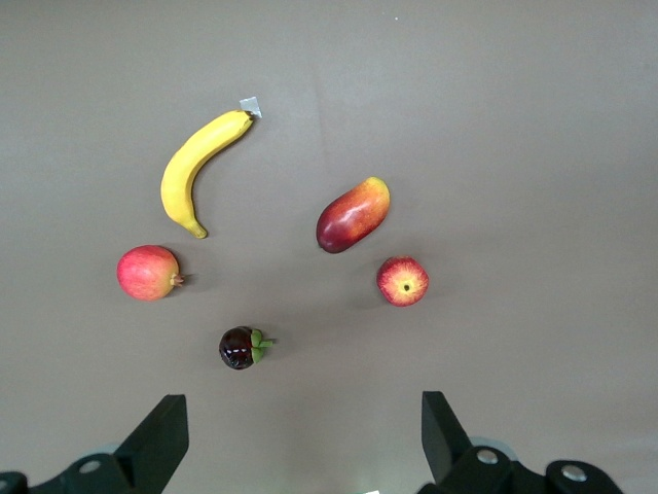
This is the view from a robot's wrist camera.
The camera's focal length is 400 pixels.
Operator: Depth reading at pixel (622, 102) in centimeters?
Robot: Looks like 54.3 centimeters.
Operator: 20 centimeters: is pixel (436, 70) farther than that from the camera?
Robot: yes
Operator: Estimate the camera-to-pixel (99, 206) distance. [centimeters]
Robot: It's about 57.0 centimeters away.
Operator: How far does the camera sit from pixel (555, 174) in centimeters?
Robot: Pixel (555, 174) sits about 56.2 centimeters away.
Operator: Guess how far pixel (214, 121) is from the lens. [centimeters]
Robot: 52.2 centimeters from the camera.
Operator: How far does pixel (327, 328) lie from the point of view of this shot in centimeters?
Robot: 60.8 centimeters or so.
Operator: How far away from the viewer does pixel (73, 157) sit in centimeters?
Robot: I'd estimate 55.6 centimeters.
